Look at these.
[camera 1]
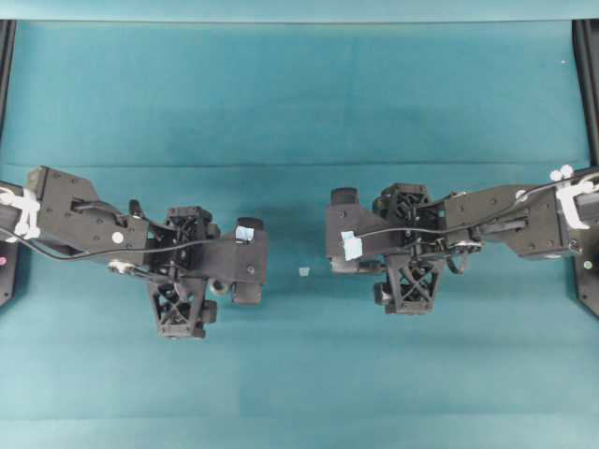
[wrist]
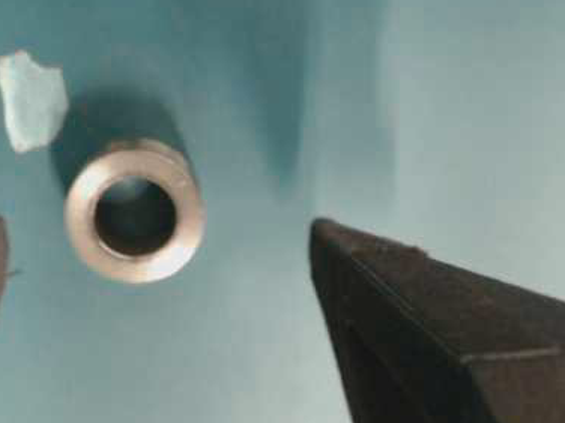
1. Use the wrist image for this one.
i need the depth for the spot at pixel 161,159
About 167 mm.
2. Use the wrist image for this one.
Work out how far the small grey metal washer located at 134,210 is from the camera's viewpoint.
About 178 mm.
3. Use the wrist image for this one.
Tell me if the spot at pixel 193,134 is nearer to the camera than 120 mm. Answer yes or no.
No.
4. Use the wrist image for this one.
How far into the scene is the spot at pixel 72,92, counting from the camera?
About 169 mm.
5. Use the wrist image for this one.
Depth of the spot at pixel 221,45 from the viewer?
About 170 mm.
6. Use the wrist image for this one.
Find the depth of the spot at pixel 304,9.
About 169 mm.
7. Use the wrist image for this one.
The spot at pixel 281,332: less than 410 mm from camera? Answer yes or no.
Yes.
